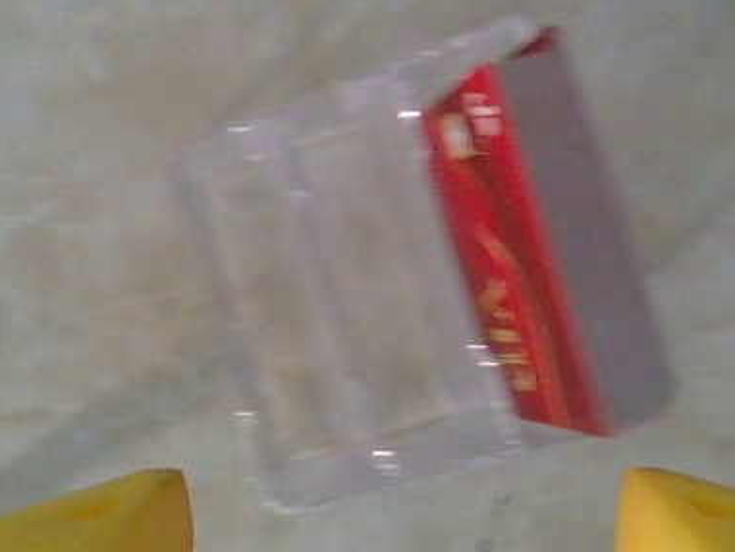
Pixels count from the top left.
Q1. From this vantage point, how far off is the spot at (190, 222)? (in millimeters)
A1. 253 mm

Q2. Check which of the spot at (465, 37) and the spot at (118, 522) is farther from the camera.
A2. the spot at (465, 37)

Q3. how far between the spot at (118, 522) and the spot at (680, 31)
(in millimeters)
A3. 228 mm

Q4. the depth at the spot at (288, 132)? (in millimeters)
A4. 249 mm

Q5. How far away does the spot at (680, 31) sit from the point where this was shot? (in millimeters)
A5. 237 mm

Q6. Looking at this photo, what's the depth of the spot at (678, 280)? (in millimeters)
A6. 240 mm

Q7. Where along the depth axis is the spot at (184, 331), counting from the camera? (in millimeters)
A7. 254 mm

